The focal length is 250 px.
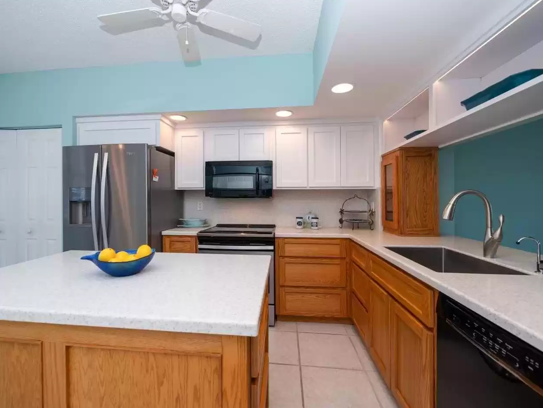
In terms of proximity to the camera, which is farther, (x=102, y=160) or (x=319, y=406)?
(x=102, y=160)

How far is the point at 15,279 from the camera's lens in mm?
979

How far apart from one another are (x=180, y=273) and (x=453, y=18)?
5.97 ft

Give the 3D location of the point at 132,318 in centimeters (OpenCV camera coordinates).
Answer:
(-40, 33, 68)

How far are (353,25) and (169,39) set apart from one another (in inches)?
66.6

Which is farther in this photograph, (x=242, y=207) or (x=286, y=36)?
(x=242, y=207)

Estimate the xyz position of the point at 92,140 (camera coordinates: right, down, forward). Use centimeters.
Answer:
(-202, -71, 266)

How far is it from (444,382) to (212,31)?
8.73 feet

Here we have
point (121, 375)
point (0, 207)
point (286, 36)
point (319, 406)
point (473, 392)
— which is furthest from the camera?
point (0, 207)

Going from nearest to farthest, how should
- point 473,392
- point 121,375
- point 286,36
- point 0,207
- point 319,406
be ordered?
1. point 121,375
2. point 473,392
3. point 319,406
4. point 286,36
5. point 0,207

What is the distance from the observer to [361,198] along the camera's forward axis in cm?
318

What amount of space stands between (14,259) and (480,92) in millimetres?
4423

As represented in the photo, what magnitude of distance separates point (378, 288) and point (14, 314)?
6.13ft

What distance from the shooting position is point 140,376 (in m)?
0.73

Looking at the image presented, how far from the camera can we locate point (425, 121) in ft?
8.33

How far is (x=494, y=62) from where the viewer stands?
1587 mm

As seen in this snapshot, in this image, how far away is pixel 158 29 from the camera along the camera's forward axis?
2041 millimetres

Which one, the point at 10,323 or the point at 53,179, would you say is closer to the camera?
the point at 10,323

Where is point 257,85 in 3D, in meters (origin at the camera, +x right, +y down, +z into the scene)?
(-0.16, -1.19, 2.53)

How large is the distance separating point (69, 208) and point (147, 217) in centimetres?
84

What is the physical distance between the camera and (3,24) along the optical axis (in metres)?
1.92

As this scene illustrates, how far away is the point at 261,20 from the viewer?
1.97 m

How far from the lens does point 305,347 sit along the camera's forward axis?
2125 mm
